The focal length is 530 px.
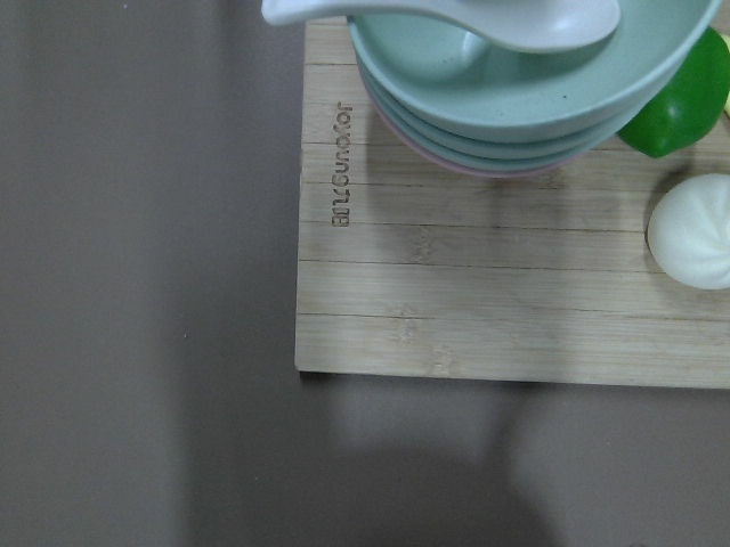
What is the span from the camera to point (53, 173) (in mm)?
328

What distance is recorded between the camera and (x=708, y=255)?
0.26 m

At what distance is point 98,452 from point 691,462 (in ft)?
1.18

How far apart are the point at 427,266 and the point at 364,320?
4.8 cm

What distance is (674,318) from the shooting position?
29.5 centimetres

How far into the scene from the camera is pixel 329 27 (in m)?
0.30

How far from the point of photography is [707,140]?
293mm

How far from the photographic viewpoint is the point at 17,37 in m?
0.33

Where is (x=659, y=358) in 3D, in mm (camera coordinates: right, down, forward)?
(165, 49, 296)

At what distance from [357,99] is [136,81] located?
0.459ft

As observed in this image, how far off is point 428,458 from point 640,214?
0.613ft

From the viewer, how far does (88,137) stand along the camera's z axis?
12.85 inches

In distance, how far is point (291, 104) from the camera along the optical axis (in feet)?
1.05

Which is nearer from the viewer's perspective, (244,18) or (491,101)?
(491,101)

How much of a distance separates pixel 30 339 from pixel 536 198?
319 millimetres

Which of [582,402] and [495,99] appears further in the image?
[582,402]

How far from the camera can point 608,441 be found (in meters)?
0.31

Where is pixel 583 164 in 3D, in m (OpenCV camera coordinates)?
(0.122, -0.060, 0.296)

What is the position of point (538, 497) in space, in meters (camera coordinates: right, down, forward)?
(0.103, 0.135, 0.314)

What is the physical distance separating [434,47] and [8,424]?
0.34 metres

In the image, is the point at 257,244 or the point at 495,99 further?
the point at 257,244
